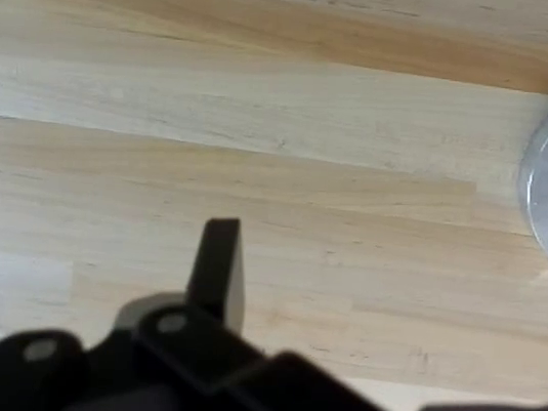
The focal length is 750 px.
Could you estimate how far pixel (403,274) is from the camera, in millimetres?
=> 540 mm
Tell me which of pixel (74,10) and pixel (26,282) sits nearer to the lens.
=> pixel (74,10)
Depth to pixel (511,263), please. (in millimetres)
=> 535 mm
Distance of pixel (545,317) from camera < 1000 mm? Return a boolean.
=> true
